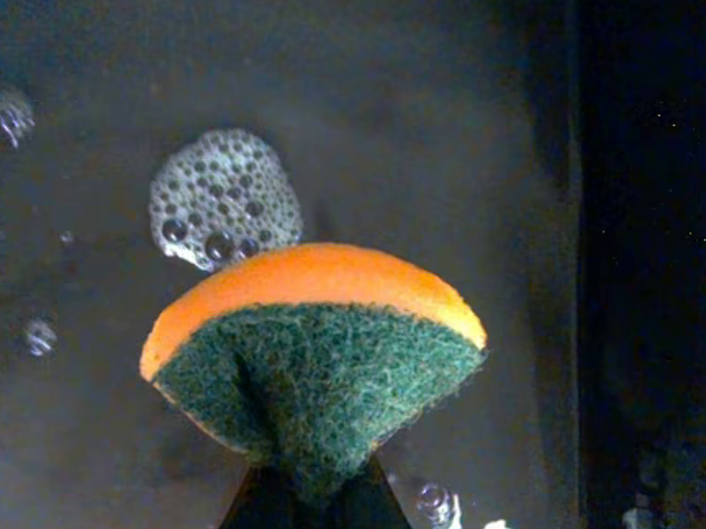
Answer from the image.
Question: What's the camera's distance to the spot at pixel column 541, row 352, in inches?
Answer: 5.6

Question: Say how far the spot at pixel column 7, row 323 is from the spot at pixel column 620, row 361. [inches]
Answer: 5.8

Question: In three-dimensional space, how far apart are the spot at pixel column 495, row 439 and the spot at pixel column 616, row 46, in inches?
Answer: 4.0

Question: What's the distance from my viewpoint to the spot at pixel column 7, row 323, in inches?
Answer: 4.9

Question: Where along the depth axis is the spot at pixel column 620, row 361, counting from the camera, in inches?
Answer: 5.1

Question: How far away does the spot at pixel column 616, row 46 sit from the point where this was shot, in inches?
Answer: 5.0

